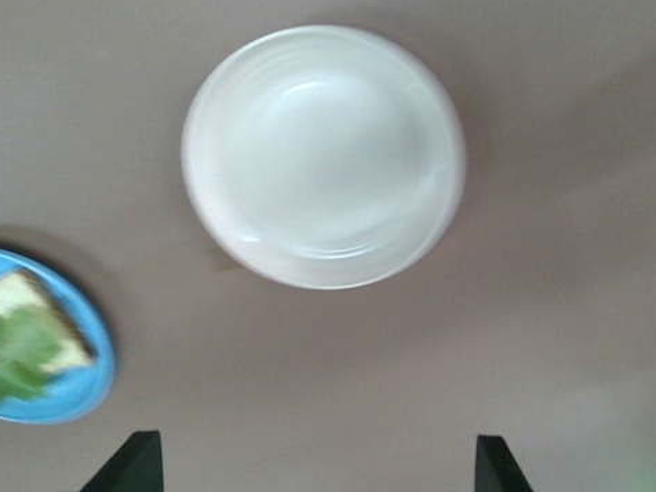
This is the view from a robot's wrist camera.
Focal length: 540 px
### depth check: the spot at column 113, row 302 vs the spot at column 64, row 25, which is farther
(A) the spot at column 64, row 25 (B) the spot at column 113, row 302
B

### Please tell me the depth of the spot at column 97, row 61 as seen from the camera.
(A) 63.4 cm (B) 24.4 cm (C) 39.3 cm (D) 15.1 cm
C

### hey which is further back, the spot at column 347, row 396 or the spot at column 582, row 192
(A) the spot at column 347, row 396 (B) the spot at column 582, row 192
A

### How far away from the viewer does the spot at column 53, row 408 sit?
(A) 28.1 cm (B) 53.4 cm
B

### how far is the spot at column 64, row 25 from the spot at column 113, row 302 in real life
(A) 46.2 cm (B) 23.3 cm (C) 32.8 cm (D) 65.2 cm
B

